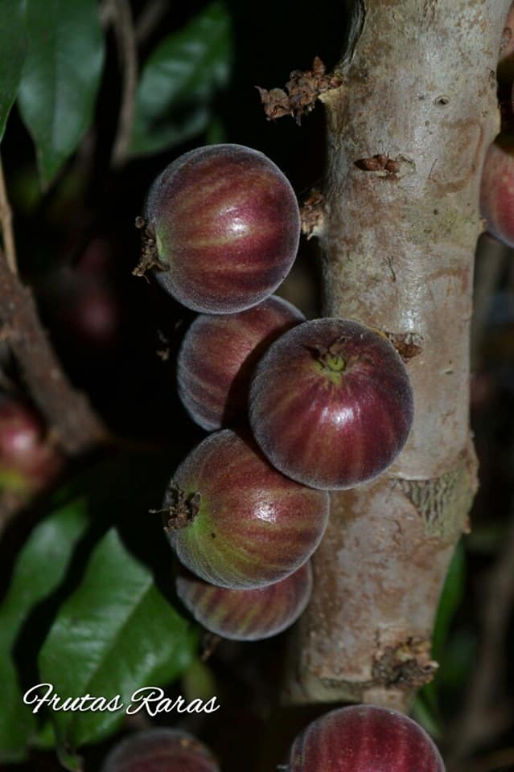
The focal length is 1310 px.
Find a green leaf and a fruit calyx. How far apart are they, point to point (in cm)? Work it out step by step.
Green leaf: at (112, 642), depth: about 25.0 cm
Fruit calyx: at (147, 249), depth: about 20.7 cm
Gap in the image plane: about 7.1 cm
Depth gap = 25.0 - 20.7 = 4.3 cm
Distance = sqrt(gap in the image plane^2 + depth gap^2) = sqrt(7.1^2 + 4.3^2) = 8.3 cm
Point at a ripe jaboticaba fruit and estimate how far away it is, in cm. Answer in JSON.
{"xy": [331, 404], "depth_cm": 19.9}
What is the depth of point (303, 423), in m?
0.199
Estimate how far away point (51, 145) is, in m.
0.263
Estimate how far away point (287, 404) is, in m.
0.200
